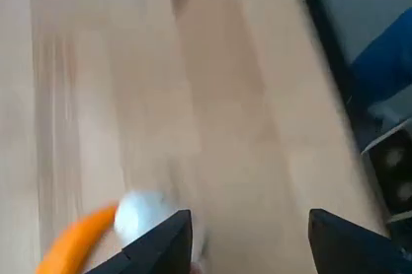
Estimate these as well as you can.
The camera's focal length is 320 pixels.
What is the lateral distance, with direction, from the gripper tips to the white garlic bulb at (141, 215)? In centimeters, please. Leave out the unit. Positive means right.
-4.5
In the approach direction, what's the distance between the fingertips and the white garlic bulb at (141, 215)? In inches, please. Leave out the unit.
1.2
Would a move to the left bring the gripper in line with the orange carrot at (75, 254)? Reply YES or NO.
YES
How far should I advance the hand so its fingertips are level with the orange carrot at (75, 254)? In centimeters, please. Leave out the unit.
3.4
